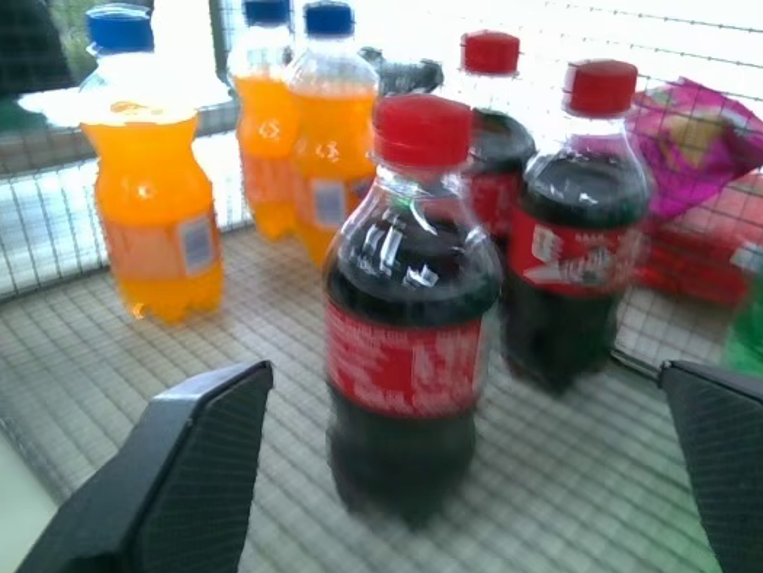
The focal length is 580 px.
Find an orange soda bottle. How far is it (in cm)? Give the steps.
Pixel: (154, 207)
Endpoints: (99, 171), (192, 154)
Apparent size = √((192 − 99)² + (171 − 154)²) = 95 px
Actual size ≈ 4.7 cm
Distance from the camera = focal length × actual size / apparent size = 580 × 4.7 / 95 = 28.7 cm
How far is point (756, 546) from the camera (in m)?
0.07
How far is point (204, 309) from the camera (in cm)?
35.6
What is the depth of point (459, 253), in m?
0.20
